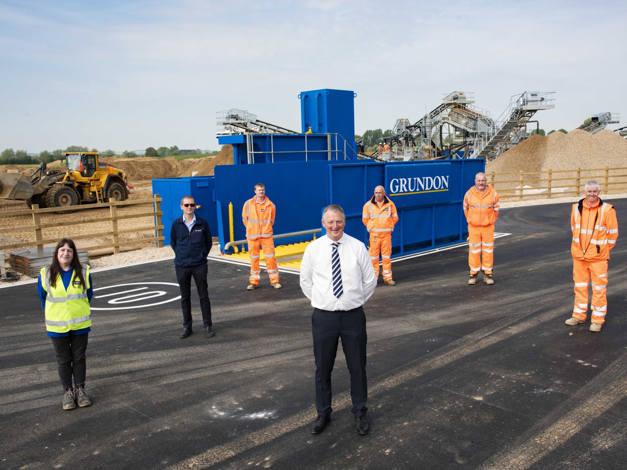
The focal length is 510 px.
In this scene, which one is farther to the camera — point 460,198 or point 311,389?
point 460,198

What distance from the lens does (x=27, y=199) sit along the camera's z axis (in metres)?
24.5

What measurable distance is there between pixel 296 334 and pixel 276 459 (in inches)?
123

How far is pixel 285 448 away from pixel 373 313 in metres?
4.03

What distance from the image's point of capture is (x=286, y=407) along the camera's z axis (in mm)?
5033

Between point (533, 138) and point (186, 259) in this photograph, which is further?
point (533, 138)

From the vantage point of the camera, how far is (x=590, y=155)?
3778 centimetres

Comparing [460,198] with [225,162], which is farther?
[225,162]

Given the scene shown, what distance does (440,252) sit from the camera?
1364cm

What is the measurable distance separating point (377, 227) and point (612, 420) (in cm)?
583

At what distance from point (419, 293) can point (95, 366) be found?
5.58 meters

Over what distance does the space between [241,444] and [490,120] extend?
50.4m

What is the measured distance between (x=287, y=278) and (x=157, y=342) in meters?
4.15

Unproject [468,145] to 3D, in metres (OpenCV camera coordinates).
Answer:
(15.22, -8.81, 49.67)

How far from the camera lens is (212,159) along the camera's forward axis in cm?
5680

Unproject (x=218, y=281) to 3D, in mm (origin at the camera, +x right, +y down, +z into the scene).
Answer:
(-2003, 976, 10703)

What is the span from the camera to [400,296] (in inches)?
361

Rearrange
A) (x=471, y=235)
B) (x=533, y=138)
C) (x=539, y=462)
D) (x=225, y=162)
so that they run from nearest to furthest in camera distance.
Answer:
(x=539, y=462) < (x=471, y=235) < (x=533, y=138) < (x=225, y=162)

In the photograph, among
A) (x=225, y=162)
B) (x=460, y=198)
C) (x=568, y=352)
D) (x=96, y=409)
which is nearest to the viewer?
(x=96, y=409)

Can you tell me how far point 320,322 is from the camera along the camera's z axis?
434 cm

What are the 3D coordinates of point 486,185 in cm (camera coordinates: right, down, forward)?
(332, -95, 972)

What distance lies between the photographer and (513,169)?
40102 mm

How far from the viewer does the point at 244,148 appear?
52.2 feet
